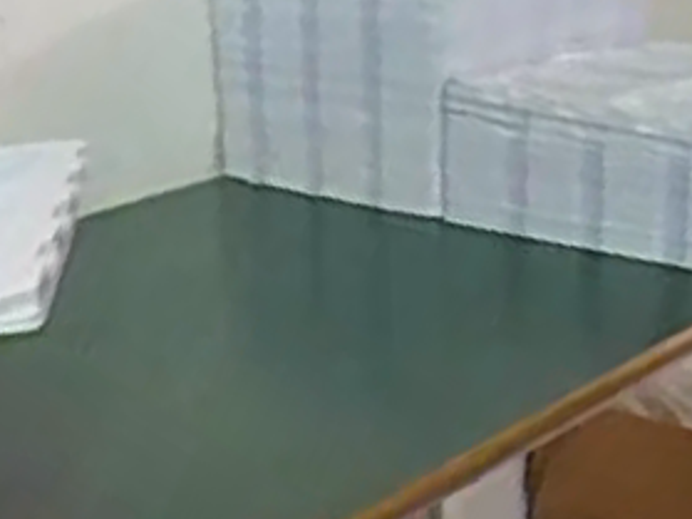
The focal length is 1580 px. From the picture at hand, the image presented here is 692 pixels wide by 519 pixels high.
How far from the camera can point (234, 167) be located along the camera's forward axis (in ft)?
5.22

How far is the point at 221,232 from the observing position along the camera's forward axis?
4.989ft

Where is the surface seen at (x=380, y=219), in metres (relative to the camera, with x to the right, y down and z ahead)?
(0.030, -0.036, 1.437)

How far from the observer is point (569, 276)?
4.403 feet

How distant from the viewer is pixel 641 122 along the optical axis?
1234 millimetres

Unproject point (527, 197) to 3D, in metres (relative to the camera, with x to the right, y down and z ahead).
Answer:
(0.146, -0.050, 1.304)

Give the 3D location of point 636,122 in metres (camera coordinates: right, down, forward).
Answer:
(0.219, -0.104, 1.231)

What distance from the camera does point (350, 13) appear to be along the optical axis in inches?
54.93

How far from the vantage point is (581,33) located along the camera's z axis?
151.6 cm

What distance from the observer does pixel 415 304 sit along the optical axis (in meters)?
1.54

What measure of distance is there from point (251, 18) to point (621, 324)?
1.445 ft

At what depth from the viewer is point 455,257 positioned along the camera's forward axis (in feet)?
4.71

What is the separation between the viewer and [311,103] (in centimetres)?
148.5

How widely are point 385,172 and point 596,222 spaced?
205mm
